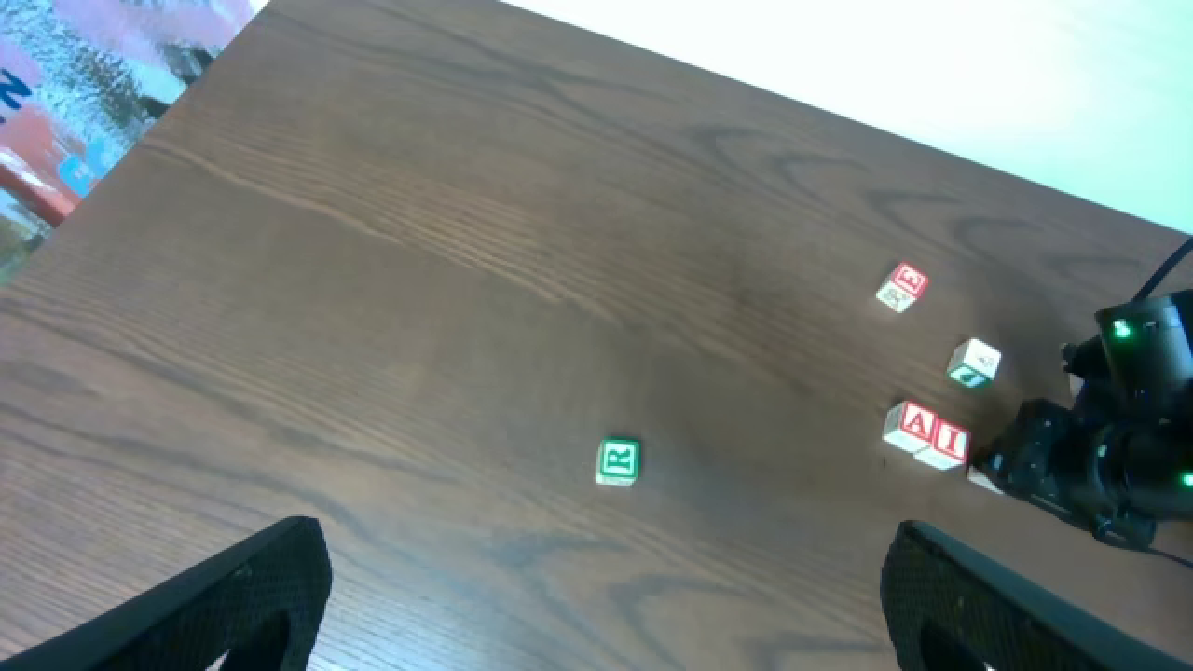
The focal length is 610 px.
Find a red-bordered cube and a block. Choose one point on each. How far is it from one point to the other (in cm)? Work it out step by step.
Red-bordered cube: pixel (946, 455), depth: about 50.2 cm
Block: pixel (975, 360), depth: about 53.9 cm
Gap in the image plane: about 9.1 cm
Depth gap = 53.9 - 50.2 = 3.7 cm
Distance = sqrt(gap in the image plane^2 + depth gap^2) = sqrt(9.1^2 + 3.7^2) = 9.8 cm
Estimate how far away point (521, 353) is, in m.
0.536
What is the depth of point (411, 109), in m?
0.639
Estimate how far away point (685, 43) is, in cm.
68.9
